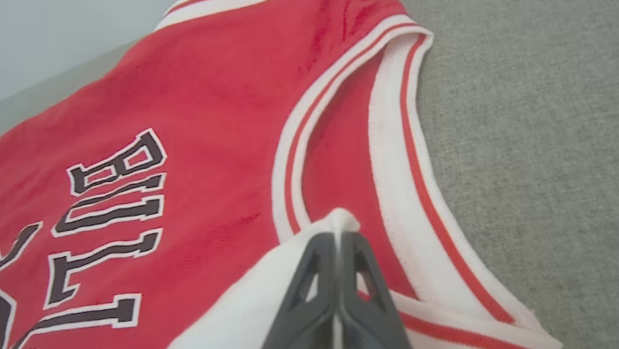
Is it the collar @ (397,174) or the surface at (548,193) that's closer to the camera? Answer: Looks like the surface at (548,193).
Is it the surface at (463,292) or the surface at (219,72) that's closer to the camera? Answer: Looks like the surface at (463,292).
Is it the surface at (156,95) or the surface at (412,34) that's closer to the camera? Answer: Looks like the surface at (412,34).
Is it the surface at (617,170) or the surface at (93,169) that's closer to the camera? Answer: Looks like the surface at (617,170).
